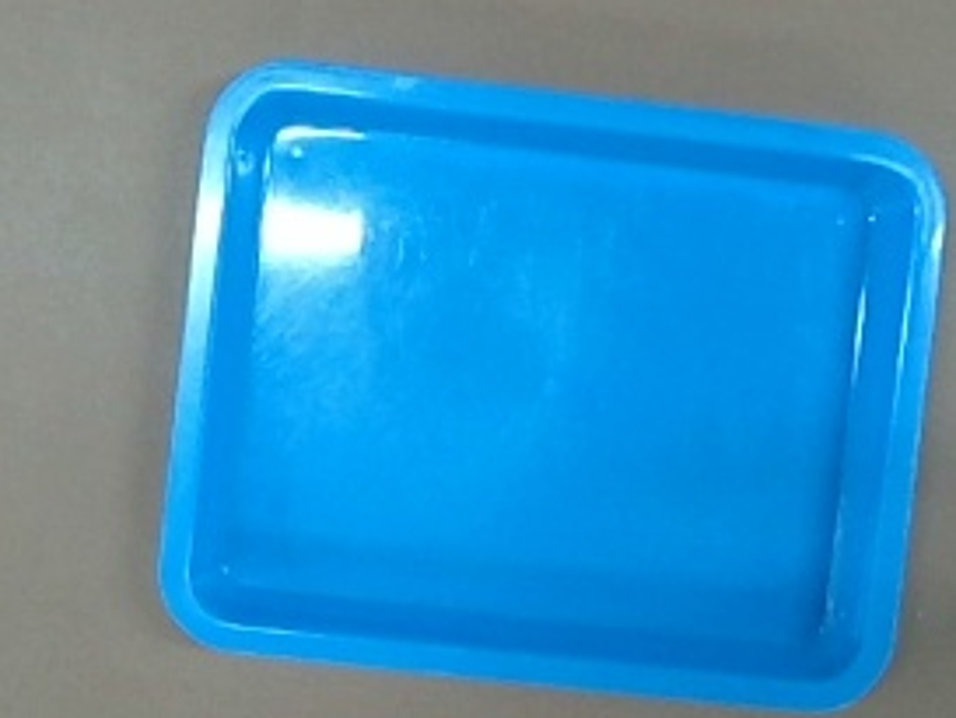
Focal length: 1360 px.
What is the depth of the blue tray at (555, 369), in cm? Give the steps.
Actual size ≈ 33.3 cm
Opposite edges: (185, 348), (919, 430)
Size in pixels = sqrt((919 - 185)^2 + (430 - 348)^2) = 739 px
Distance = focal length * actual size / size in pixels = 1360 * 33.3 / 739 = 61.3 cm
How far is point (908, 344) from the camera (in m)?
0.615
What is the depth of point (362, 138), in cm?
63.0
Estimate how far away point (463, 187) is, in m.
0.633
